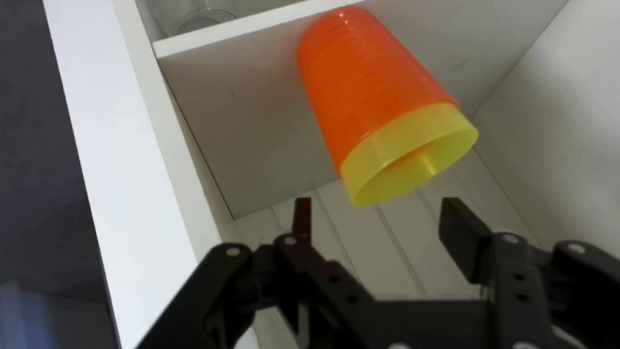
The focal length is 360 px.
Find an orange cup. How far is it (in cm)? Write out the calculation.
Location: (370, 82)
Endpoints: (323, 138), (421, 64)
Size in the image = √((421 − 323)² + (138 − 64)²) = 123 px
Physical size ≈ 6.5 cm
Depth = focal length × physical size ÷ size in the image = 360 × 6.5 ÷ 123 = 19.0 cm
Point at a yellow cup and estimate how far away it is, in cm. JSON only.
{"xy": [387, 157], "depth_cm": 16.6}
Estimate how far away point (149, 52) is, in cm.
18.5
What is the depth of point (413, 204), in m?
0.46
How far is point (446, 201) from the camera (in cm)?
16.1
